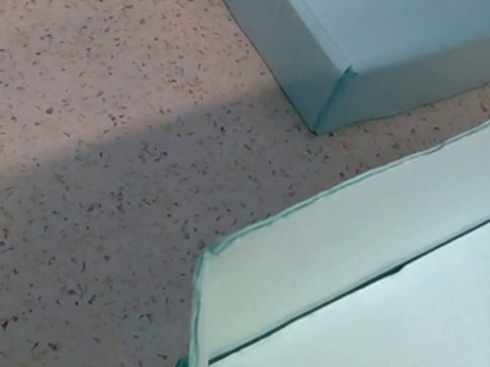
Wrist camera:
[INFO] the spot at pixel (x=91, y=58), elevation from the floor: 0 millimeters
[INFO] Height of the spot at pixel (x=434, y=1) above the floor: 41 millimeters
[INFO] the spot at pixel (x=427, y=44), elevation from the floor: 40 millimeters
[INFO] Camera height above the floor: 202 millimeters
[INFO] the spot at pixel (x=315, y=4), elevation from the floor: 41 millimeters
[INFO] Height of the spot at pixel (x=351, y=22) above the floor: 41 millimeters
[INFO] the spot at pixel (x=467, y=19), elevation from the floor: 41 millimeters
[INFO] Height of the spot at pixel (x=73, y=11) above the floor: 0 millimeters
